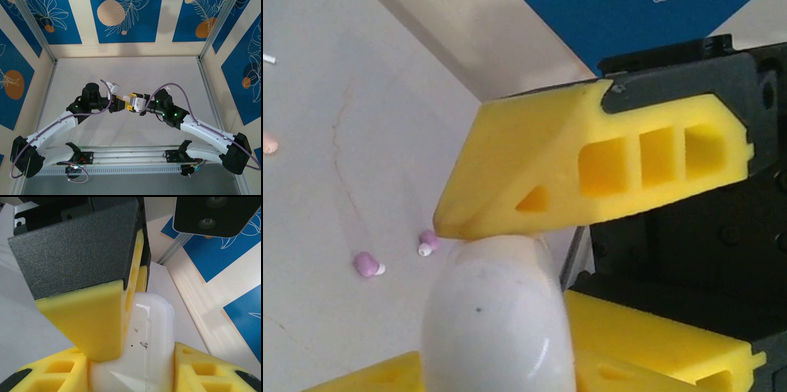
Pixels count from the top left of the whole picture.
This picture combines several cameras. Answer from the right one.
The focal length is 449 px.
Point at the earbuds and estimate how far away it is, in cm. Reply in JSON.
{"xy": [367, 266], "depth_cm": 37.5}
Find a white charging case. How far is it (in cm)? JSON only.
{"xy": [493, 367], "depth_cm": 6.2}
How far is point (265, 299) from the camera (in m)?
0.317
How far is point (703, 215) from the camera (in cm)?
12.8
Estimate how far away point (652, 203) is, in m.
0.087
